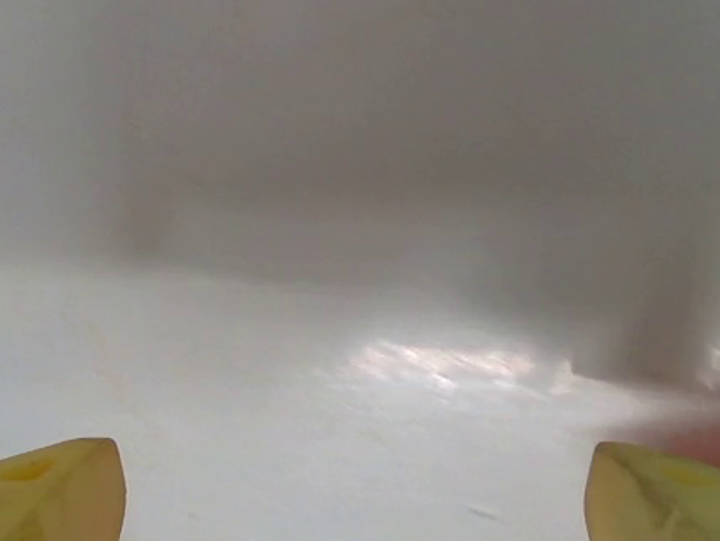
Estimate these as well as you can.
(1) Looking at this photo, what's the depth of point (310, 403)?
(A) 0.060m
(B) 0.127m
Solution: (B)
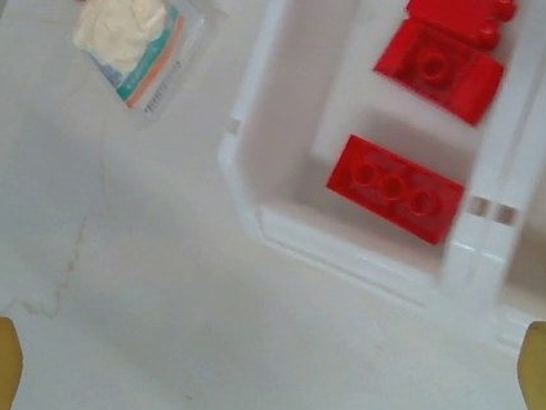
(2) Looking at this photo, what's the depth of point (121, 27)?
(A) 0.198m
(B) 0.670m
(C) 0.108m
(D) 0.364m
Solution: (D)
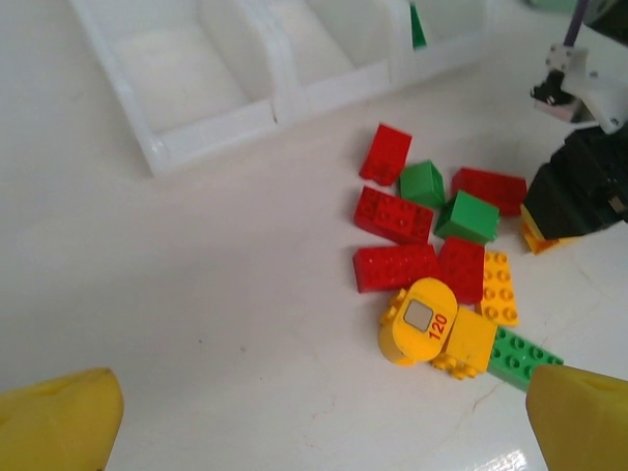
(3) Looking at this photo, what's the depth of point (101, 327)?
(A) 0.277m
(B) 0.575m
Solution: (A)
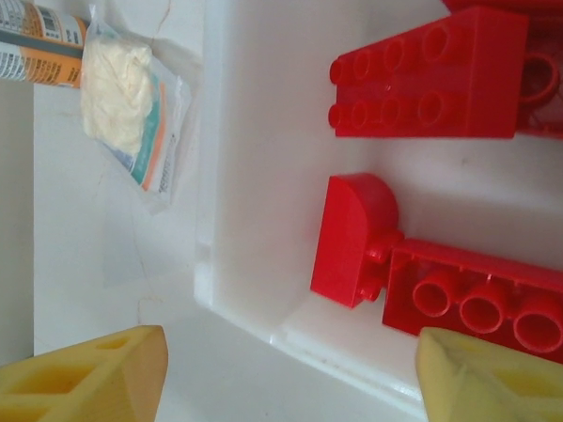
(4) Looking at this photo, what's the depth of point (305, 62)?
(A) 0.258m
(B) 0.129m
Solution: (B)
